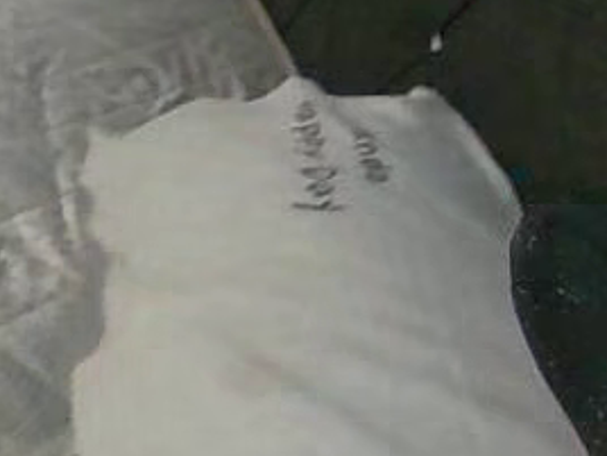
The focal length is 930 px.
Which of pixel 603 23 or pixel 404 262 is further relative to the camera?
pixel 603 23

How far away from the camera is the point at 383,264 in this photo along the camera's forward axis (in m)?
0.54

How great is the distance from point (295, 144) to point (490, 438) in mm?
272

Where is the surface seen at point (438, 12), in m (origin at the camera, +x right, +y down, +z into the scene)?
(0.121, -0.197, 0.849)

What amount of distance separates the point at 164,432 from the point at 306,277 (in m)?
0.12

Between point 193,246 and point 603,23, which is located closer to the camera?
point 193,246

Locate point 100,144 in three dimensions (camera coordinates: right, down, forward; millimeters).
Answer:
(-175, -72, 774)

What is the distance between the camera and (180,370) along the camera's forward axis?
48.4cm

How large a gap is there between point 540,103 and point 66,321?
38.6 centimetres

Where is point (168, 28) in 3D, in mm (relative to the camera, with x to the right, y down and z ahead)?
(-174, -258, 1159)

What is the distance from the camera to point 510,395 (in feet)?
1.55

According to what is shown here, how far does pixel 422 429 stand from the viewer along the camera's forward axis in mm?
443

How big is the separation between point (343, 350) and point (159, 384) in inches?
3.84

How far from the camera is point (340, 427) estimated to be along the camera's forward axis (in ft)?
1.45

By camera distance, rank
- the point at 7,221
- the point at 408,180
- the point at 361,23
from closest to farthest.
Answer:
the point at 408,180
the point at 7,221
the point at 361,23

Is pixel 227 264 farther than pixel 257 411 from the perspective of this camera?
Yes

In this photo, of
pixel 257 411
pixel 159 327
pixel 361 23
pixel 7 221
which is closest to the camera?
pixel 257 411

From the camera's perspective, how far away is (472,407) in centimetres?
45.9

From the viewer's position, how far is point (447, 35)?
0.83 meters

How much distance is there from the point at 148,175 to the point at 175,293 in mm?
161

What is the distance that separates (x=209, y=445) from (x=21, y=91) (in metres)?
0.59

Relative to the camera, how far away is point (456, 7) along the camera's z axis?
821mm

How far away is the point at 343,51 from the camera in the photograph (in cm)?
103.9
